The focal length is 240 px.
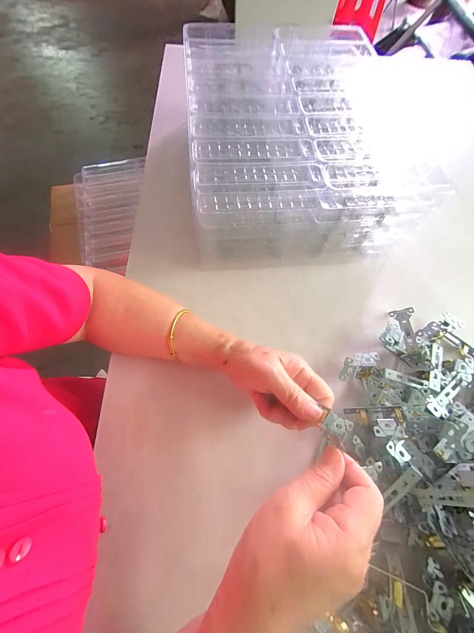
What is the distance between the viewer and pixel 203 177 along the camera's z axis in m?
0.34

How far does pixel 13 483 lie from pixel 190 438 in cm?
18.1

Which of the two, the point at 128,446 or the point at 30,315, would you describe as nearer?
the point at 30,315

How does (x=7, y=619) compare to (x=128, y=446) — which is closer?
(x=7, y=619)

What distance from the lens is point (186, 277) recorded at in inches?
15.56

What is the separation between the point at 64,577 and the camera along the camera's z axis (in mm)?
168

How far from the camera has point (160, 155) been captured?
53.1 centimetres

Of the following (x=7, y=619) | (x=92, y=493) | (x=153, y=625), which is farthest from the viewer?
(x=153, y=625)

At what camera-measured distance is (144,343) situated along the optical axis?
0.990ft

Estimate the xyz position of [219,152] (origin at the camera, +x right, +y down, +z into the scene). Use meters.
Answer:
(-0.027, -0.248, 0.358)

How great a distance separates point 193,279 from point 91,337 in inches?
6.72

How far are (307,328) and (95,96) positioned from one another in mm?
2522

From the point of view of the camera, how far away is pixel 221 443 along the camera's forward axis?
0.31m

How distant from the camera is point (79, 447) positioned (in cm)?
21.0

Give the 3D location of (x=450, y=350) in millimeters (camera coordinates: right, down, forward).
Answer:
(331, 53, 367)

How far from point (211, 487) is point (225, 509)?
0.091ft

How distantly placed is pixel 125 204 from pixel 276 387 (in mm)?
767

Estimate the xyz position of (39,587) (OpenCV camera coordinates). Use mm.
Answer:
(-130, 178, 155)

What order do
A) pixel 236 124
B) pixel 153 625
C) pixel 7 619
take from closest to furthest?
pixel 7 619 → pixel 153 625 → pixel 236 124

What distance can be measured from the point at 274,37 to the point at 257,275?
0.44m

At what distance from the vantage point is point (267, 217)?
0.33 metres

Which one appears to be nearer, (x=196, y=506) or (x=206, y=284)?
(x=196, y=506)

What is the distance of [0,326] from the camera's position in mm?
196
